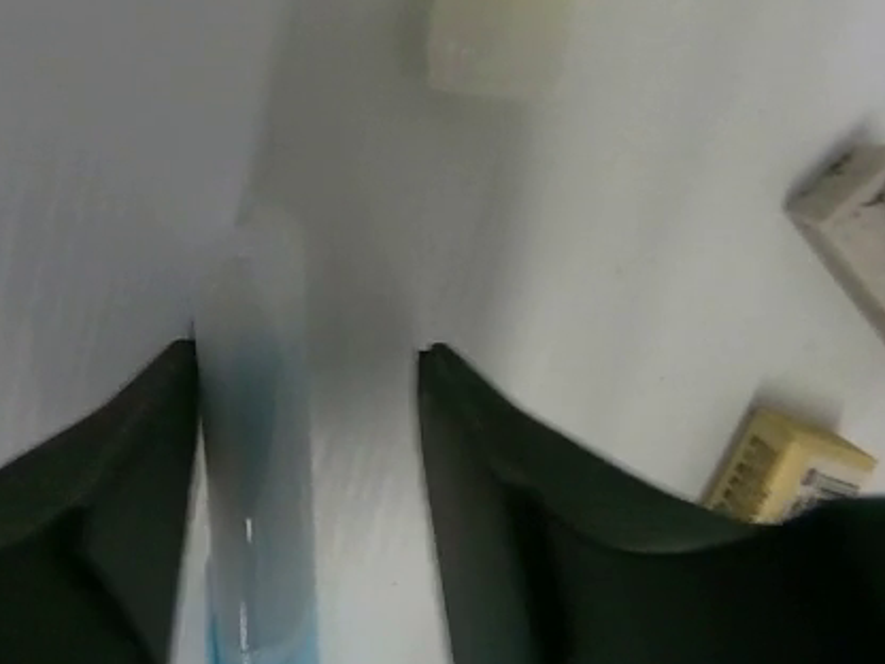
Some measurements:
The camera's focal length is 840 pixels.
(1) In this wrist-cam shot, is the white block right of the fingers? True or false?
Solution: True
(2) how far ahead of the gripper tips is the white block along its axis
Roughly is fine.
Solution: 2 cm
